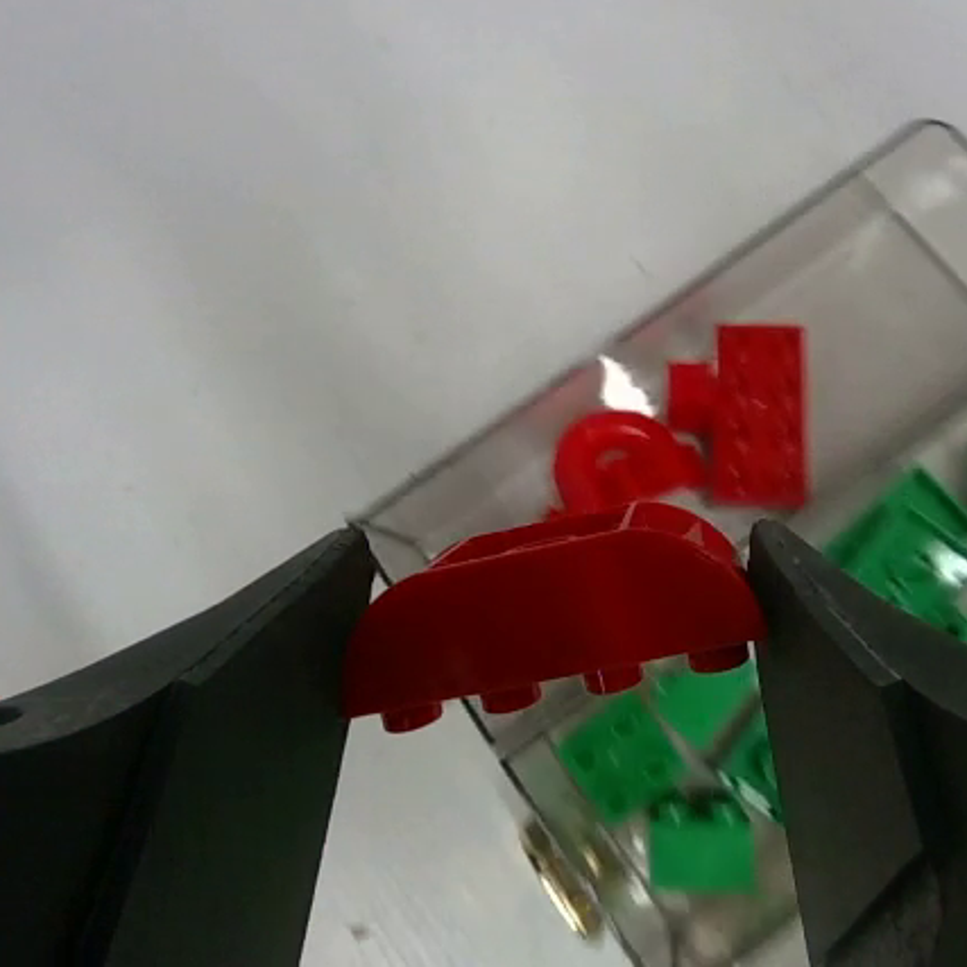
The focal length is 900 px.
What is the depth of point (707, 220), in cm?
34.6
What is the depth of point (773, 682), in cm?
12.7
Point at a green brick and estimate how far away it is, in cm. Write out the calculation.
Location: (619, 757)
Edges: (592, 717), (650, 801)
Span in the image = √((650 - 592)² + (801 - 717)²) = 102 px
Physical span ≈ 3.1 cm
Distance from the camera = focal length × physical span / span in the image = 900 × 3.1 / 102 = 27.4 cm
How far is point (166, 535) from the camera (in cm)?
33.5
